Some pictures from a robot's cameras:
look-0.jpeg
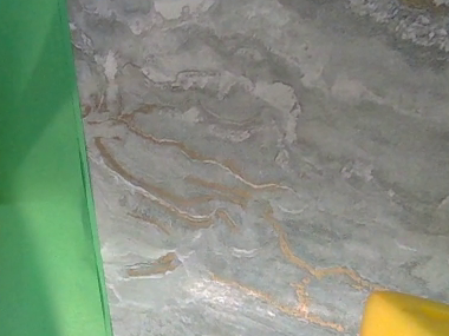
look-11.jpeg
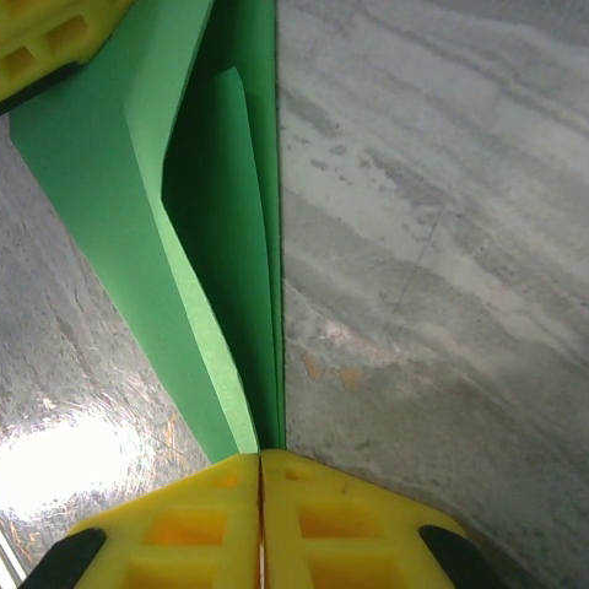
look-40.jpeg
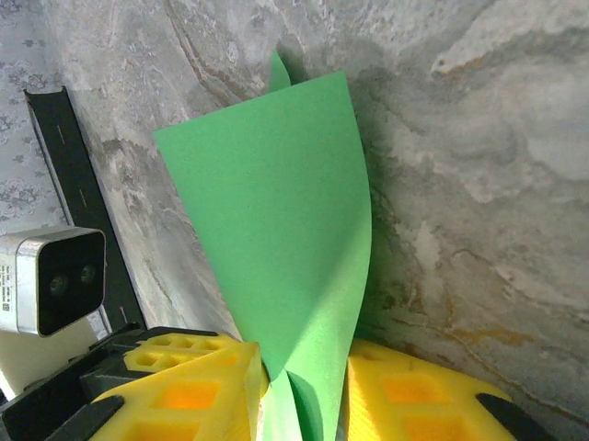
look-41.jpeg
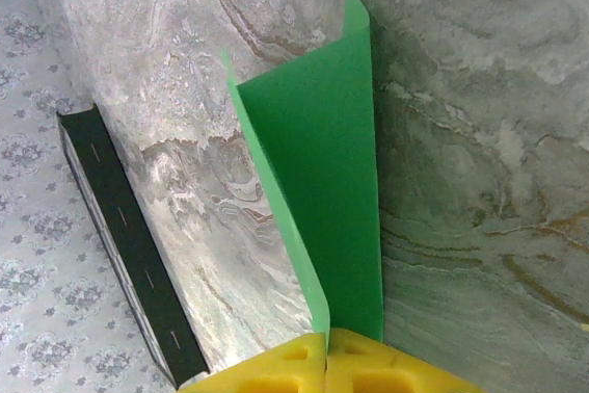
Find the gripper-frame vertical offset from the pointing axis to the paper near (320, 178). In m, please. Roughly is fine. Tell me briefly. Should be 0.03 m up.
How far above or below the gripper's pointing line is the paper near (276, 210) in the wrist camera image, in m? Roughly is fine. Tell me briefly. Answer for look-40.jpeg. Roughly 0.04 m up.
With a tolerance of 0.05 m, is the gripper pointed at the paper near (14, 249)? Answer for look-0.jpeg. Nope.
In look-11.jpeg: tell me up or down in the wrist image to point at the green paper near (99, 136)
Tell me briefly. Nudge it up.
